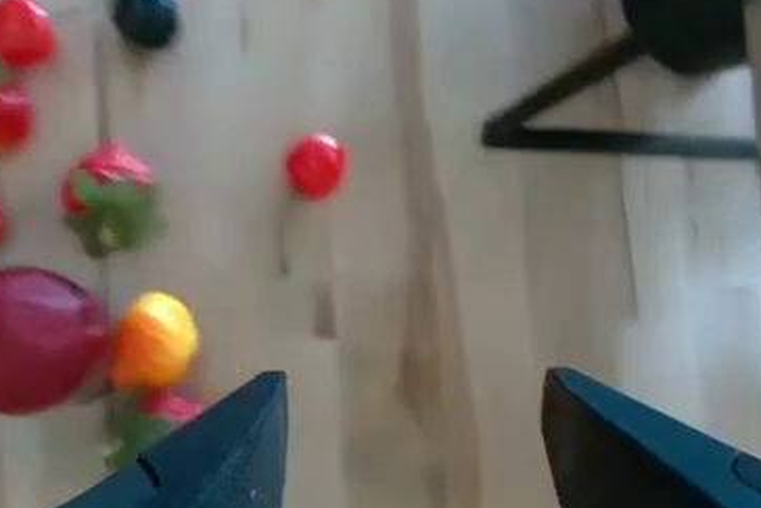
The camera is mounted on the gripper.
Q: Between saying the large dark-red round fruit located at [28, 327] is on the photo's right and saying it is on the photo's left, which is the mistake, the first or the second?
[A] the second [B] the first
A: [B] the first
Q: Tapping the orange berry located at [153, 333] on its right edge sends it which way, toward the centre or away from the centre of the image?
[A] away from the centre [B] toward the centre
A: [A] away from the centre
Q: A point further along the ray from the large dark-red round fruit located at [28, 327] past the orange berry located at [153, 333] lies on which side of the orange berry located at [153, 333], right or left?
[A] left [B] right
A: [B] right
